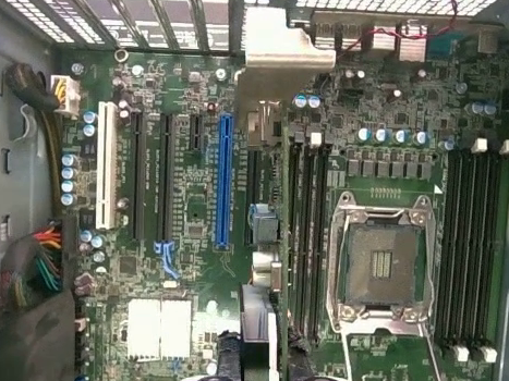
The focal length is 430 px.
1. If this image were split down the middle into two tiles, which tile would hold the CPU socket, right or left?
right
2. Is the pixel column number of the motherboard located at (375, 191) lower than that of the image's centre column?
no
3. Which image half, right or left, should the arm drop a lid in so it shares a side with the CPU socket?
right
